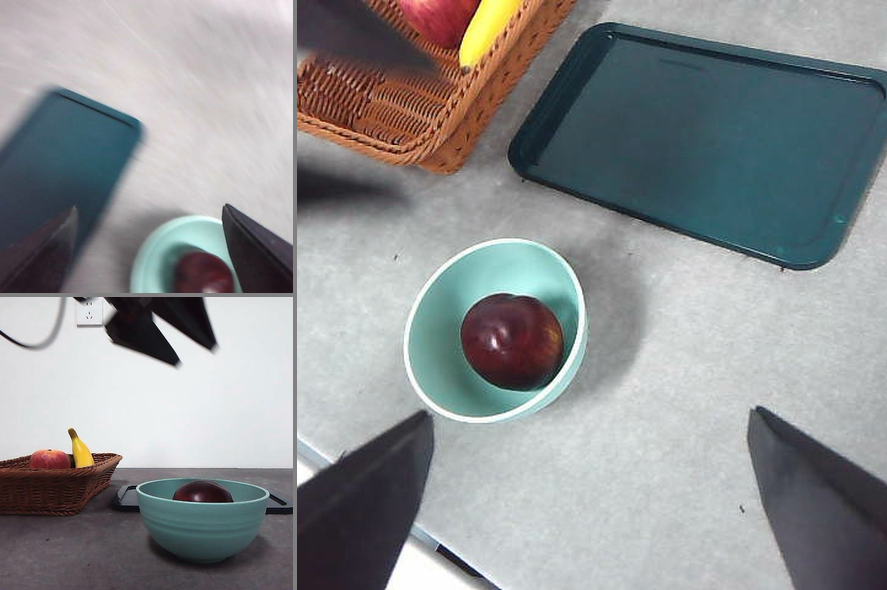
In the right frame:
Input: Robot, how far forward along the gripper's axis is the plum at [513, 340] from your fingertips?
Output: 19.0 cm forward.
Input: How far do the fingertips need to slide left or right to match up with the plum at [513, 340]?
Output: 4.6 cm to the left, more or less.
Input: To point the jaws dead-on at the dark green tray at [716, 137], how much should they move horizontally and vertically in the gripper's frame?
Output: Go 9.3 cm to the right and 3.1 cm up.
Input: Tell me the distance between the camera and the dark green tray at [716, 137].
Output: The camera is 41.2 cm from the dark green tray at [716, 137].
